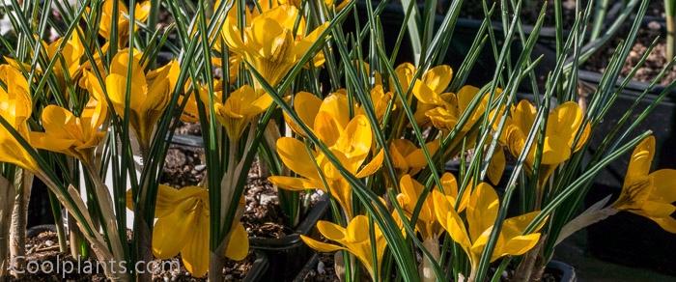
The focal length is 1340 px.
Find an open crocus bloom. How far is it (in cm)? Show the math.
Position in the image: (341, 147)
Endpoints: (273, 183), (372, 136)
Apparent span = √((372 - 273)² + (183 - 136)²) = 110 px
Physical span ≈ 4.6 cm
Depth = focal length × physical span / apparent span = 1340 × 4.6 / 110 = 56.0 cm
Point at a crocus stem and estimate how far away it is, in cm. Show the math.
Position in the image: (106, 211)
Endpoints: (88, 161), (121, 260)
Apparent span = √((121 - 88)² + (260 - 161)²) = 104 px
Physical span ≈ 4.6 cm
Depth = focal length × physical span / apparent span = 1340 × 4.6 / 104 = 59.3 cm
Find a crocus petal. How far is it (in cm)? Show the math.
Position in the image: (197, 244)
Endpoints: (195, 276), (200, 207)
Apparent span = √((200 - 195)² + (276 - 207)²) = 69 px
Physical span ≈ 3.2 cm
Depth = focal length × physical span / apparent span = 1340 × 3.2 / 69 = 62.1 cm
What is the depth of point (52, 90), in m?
0.628
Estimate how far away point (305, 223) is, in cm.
77.0
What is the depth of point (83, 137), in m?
0.566
